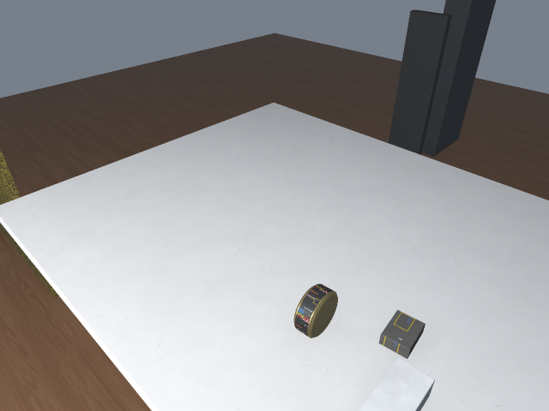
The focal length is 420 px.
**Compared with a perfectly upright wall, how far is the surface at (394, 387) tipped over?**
90 degrees

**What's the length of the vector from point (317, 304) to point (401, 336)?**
0.149m

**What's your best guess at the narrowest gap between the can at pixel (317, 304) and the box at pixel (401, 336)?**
0.083m

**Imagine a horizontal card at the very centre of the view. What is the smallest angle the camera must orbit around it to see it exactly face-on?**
55 degrees

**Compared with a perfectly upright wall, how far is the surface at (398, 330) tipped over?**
90 degrees

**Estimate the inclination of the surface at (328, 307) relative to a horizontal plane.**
90 degrees

